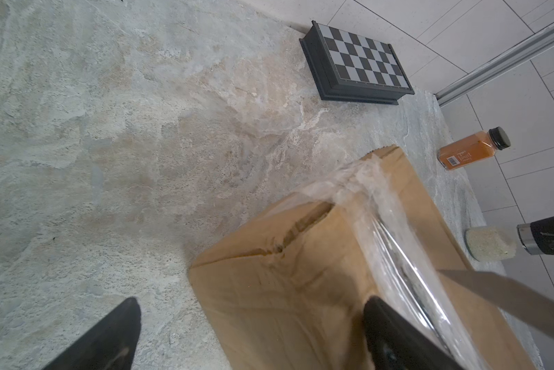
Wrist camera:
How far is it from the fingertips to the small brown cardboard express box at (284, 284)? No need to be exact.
Around 2 cm to the small brown cardboard express box at (284, 284).
